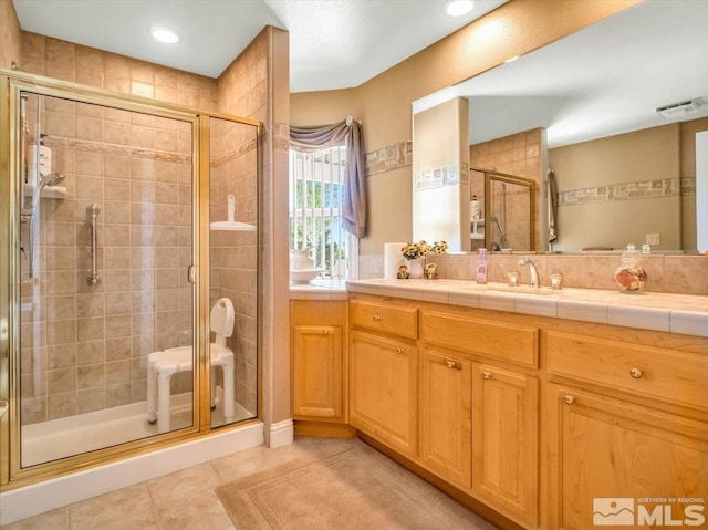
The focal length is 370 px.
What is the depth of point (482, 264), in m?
2.072
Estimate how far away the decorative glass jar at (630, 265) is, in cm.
151.0
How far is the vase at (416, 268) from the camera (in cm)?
238.5
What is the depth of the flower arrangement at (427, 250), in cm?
235.0
